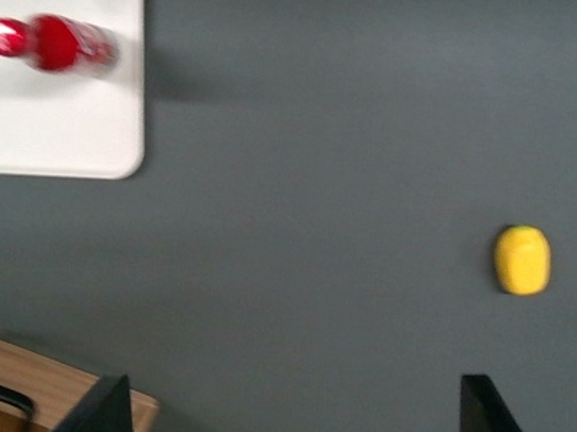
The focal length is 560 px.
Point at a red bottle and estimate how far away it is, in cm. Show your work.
Pixel: (54, 44)
Endpoints: (49, 15), (49, 70)
Apparent span = 70 − 15 = 55 px
True span ≈ 4.4 cm
Depth = focal length × true span / apparent span = 560 × 4.4 / 55 = 44.8 cm
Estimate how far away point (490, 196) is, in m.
0.630
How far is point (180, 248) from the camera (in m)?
0.624
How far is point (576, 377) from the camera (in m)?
0.678
